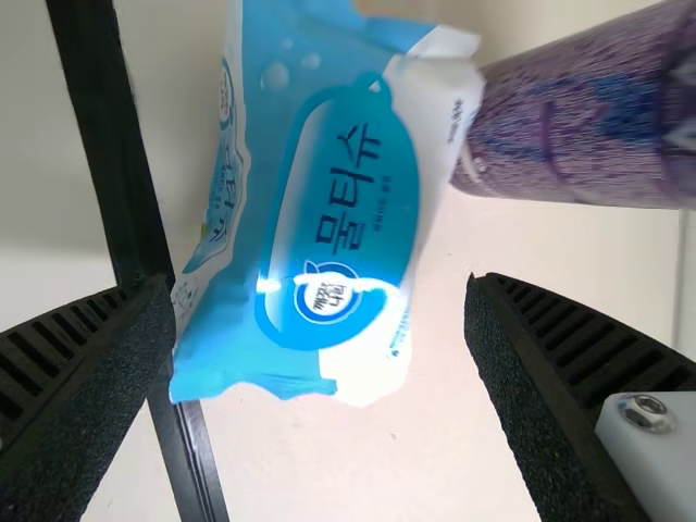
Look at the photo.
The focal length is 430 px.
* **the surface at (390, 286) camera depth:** 12.9 centimeters
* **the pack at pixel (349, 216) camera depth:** 11.9 centimeters
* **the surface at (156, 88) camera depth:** 14.8 centimeters
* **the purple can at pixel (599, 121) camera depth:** 11.5 centimeters
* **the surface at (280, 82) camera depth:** 11.0 centimeters
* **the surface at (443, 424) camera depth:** 22.4 centimeters
